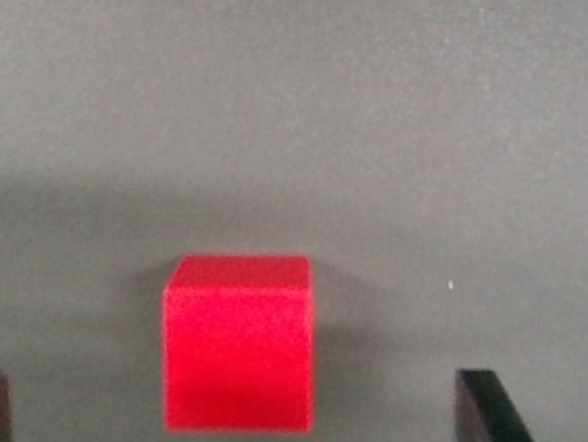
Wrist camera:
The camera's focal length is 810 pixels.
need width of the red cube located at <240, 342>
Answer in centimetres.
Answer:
Just about 4 centimetres.
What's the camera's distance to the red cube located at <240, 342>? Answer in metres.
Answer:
Maybe 0.19 metres.
